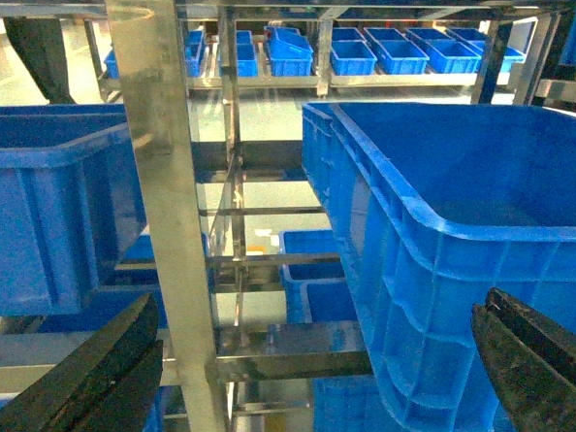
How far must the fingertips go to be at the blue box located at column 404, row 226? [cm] The fingertips are 16.8 cm from the blue box located at column 404, row 226.
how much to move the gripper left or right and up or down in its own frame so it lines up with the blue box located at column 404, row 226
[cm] Aligning the claw with the blue box located at column 404, row 226 in gripper coordinates takes 6.8 cm right and 6.8 cm down.
